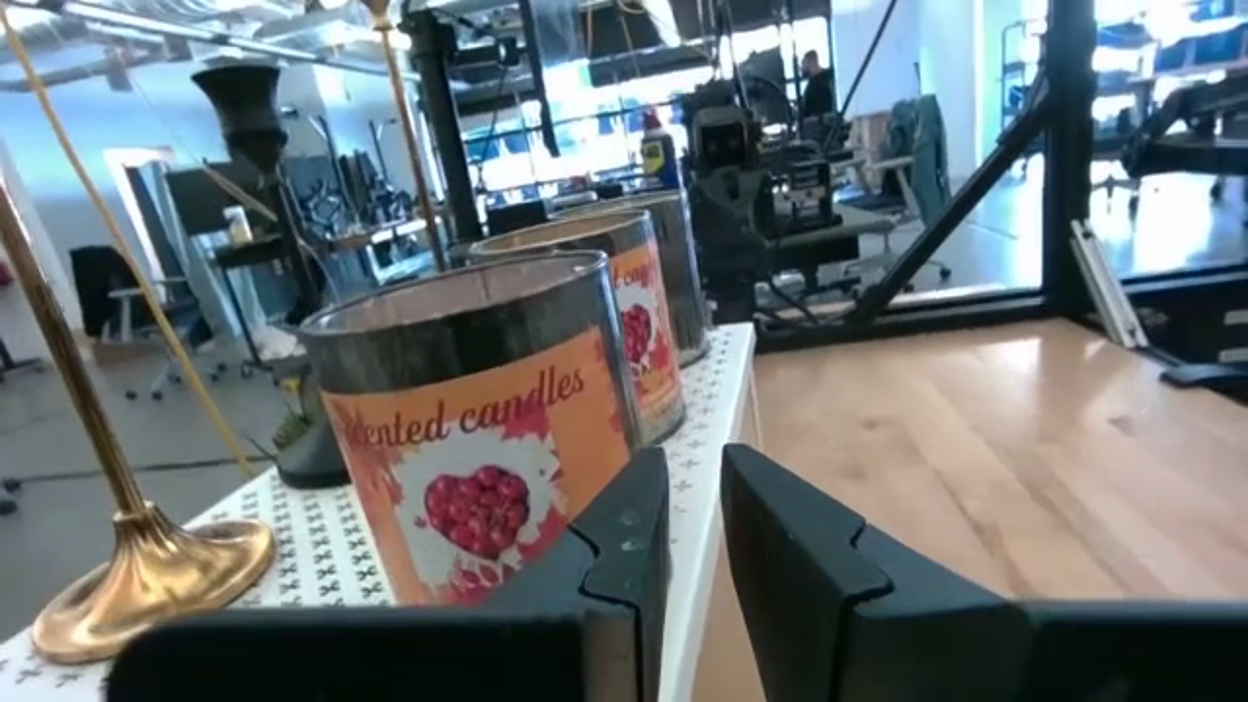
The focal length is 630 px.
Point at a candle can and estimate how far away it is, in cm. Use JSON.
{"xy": [470, 367], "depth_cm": 12.1}
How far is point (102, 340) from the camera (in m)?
3.787
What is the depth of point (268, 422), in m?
3.218
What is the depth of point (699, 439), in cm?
24.9
